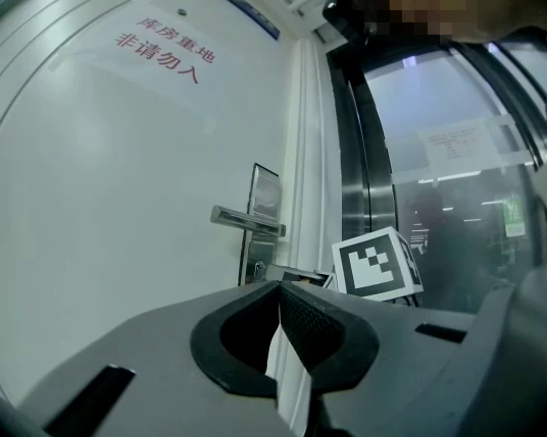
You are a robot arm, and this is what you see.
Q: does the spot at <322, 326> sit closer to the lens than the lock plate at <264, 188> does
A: yes
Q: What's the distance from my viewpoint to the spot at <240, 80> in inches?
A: Its depth is about 10.8 inches.
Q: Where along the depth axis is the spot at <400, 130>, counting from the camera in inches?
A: Maybe 21.2 inches.
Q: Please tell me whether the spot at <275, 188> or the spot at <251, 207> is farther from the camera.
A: The spot at <275, 188> is more distant.
